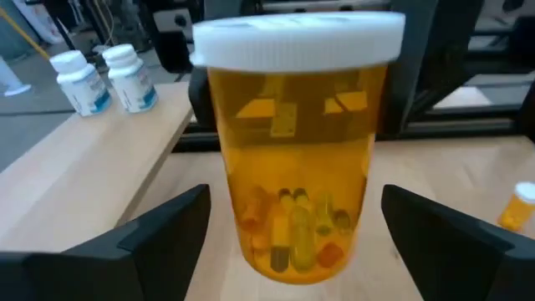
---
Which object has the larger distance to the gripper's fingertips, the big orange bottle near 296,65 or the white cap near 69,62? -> The white cap.
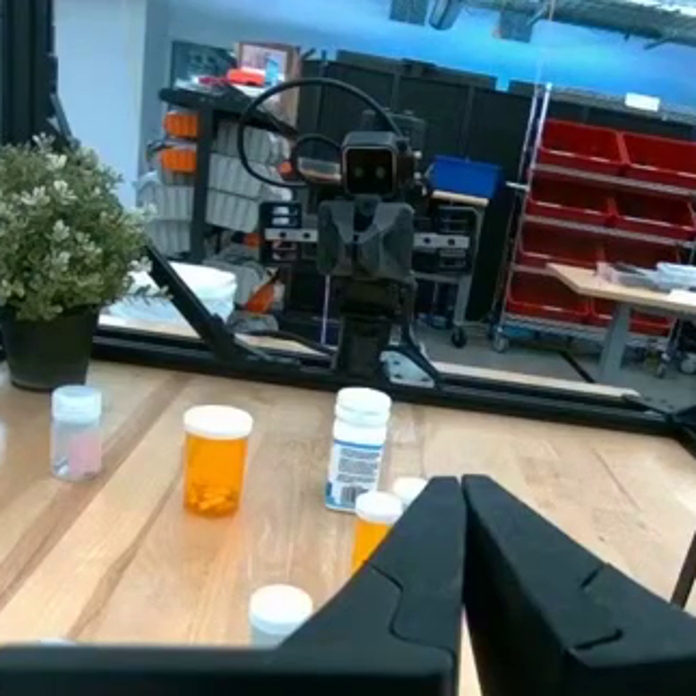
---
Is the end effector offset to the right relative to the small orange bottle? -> Yes.
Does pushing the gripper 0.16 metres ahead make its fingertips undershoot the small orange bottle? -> Yes.
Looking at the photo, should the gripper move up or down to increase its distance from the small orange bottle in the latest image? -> Up.
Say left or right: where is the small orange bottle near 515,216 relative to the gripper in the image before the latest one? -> Right.
